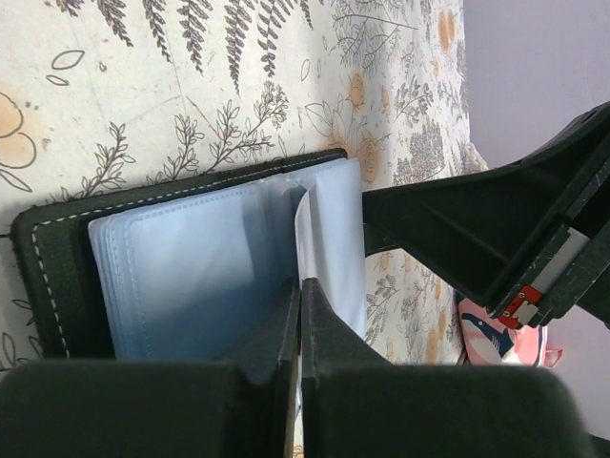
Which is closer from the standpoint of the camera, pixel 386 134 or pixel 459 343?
pixel 386 134

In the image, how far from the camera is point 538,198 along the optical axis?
0.179 m

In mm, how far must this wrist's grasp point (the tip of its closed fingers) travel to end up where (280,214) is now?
29

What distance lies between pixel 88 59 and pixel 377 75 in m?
0.193

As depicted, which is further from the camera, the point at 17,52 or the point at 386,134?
the point at 386,134

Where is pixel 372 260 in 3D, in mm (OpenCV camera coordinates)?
(41, 19, 247)

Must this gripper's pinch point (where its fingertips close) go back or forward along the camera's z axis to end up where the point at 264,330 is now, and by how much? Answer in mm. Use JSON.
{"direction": "back", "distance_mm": 56}

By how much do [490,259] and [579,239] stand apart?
37mm

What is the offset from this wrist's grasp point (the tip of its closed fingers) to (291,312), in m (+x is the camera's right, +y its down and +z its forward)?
(-0.003, 0.001, -0.043)

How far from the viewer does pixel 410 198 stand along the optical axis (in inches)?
8.08

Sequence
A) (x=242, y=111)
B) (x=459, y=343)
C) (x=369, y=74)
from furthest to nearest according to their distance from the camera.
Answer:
(x=459, y=343)
(x=369, y=74)
(x=242, y=111)

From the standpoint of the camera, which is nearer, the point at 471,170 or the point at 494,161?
the point at 471,170

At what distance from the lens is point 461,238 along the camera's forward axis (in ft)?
0.641

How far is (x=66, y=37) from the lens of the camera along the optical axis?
9.5cm

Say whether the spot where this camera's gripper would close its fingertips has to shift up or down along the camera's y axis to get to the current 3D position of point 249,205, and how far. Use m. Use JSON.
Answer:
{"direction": "up", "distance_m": 0.028}

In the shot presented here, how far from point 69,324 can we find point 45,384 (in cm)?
6.7

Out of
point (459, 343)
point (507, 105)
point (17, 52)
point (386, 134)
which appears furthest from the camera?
point (507, 105)

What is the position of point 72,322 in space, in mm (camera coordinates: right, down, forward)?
(-52, 21, 92)

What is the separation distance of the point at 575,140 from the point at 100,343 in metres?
0.186

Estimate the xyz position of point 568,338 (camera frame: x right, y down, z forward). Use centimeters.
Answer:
(36.8, 15.2, 56.2)

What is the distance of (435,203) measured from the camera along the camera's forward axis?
200 mm

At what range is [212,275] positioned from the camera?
0.126 m

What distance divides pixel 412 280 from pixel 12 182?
0.276 meters

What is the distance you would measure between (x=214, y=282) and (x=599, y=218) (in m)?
0.156

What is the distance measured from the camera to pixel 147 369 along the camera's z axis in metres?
0.033

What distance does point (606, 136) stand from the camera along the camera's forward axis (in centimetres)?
16.1

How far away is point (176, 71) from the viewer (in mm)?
122
